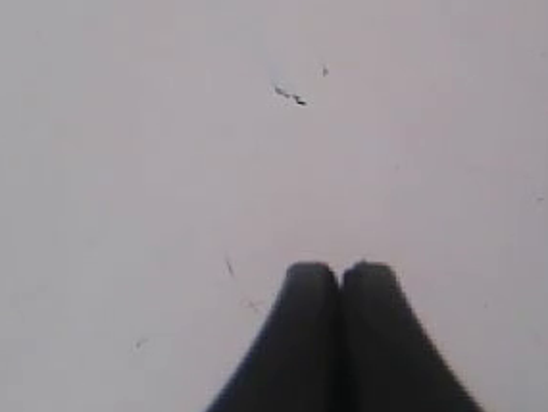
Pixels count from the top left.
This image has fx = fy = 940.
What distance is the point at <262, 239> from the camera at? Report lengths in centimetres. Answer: Roughly 31.6 centimetres.
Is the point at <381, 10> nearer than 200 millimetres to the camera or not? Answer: no
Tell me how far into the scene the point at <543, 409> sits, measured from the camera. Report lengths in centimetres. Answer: The camera is 27.6 centimetres from the point at <543, 409>.
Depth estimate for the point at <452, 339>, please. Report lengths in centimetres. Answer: Approximately 29.0 centimetres.
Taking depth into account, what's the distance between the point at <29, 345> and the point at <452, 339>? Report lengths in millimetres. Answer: Just about 131 millimetres.
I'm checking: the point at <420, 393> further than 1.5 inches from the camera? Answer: yes
